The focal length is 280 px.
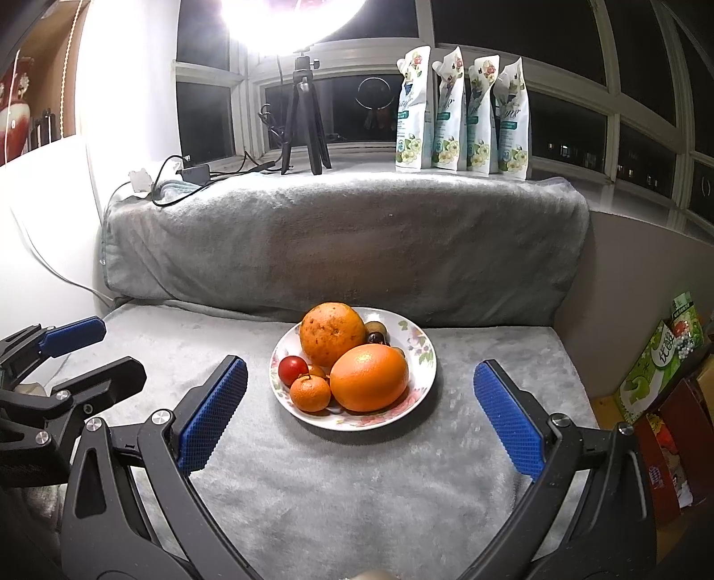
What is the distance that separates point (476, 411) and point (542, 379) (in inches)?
3.90

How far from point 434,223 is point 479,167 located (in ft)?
0.723

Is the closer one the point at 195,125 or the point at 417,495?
the point at 417,495

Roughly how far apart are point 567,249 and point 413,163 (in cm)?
28.3

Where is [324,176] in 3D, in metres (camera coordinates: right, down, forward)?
(-0.041, -0.130, 0.319)

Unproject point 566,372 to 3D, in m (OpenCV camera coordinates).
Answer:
(0.257, 0.112, 0.253)

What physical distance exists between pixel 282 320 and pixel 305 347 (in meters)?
0.127

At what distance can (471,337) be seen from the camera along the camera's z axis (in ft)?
1.103

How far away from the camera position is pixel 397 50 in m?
0.730

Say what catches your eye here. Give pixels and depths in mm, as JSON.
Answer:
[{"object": "blanket-covered backrest", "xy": [339, 241], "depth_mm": 322}, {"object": "floral white plate", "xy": [420, 357], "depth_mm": 288}, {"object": "tripod", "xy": [310, 120], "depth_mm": 360}, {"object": "small mandarin", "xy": [310, 393], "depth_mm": 225}, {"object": "red tomato", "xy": [292, 368], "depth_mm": 256}]

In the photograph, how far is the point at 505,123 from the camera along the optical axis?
1.237 feet

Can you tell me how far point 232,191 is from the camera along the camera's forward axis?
32.1 centimetres

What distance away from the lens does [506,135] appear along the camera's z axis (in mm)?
383

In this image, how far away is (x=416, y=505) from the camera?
16.5cm

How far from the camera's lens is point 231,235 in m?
0.332

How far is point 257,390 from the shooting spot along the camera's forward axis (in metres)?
0.282

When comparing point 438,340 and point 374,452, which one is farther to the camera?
point 438,340

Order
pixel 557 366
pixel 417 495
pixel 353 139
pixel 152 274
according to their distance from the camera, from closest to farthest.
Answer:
1. pixel 417 495
2. pixel 557 366
3. pixel 152 274
4. pixel 353 139
